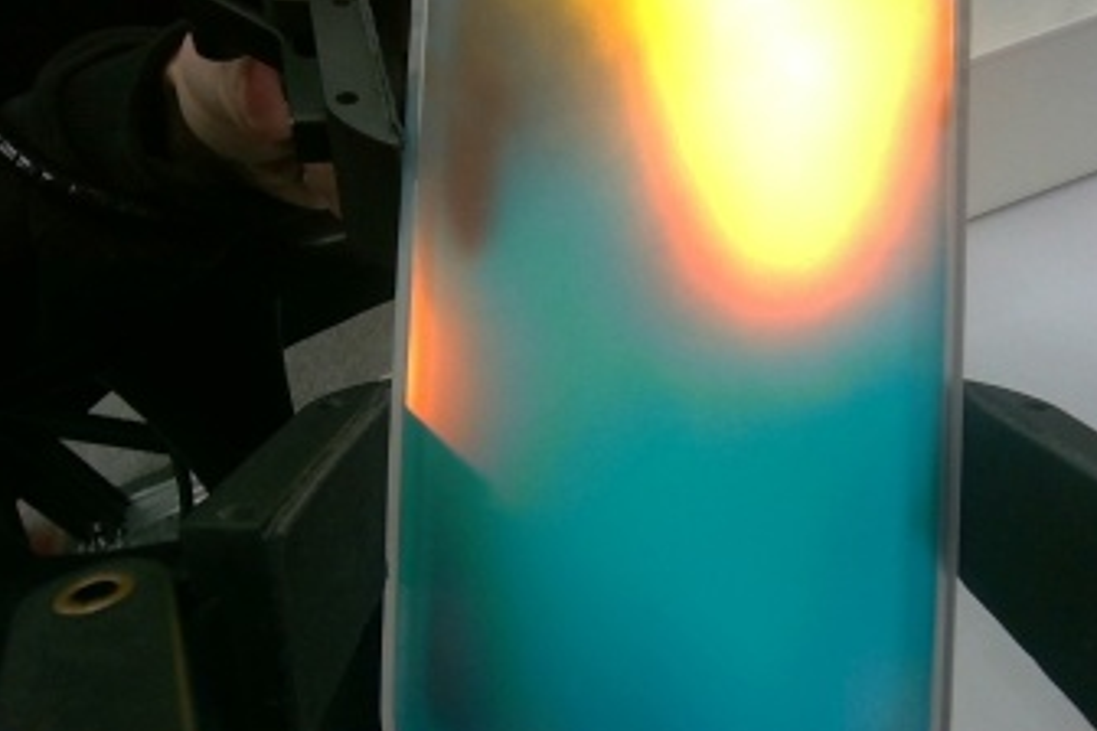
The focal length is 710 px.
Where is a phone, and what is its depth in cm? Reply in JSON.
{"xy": [677, 367], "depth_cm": 8.4}
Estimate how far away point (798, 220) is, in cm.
8.5
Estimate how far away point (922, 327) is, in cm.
8.4
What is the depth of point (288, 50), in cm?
11.4
